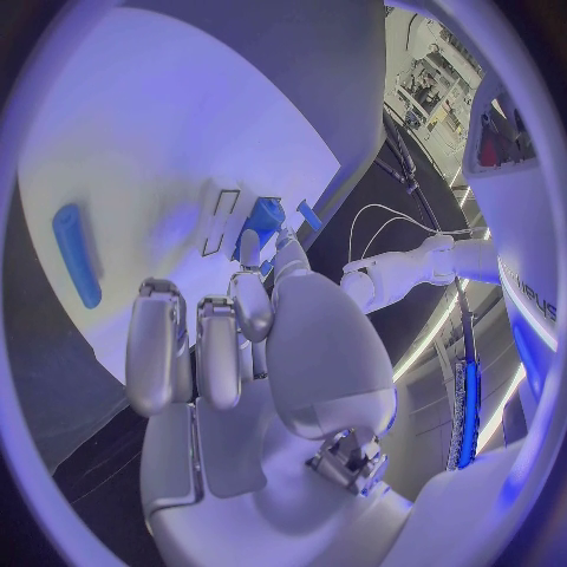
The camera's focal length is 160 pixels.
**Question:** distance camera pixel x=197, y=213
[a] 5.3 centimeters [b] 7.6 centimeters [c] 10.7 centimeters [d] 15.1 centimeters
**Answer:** c

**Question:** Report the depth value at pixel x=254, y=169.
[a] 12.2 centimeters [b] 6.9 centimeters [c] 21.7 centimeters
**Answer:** a

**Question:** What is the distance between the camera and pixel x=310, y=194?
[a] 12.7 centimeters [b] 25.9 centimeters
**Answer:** b

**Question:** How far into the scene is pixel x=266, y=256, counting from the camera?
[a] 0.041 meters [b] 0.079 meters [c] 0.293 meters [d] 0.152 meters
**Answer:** c

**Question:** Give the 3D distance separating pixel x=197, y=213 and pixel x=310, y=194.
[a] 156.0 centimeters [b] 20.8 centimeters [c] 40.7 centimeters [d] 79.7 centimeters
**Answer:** b

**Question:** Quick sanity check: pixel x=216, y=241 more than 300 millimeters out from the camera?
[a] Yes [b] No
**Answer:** b

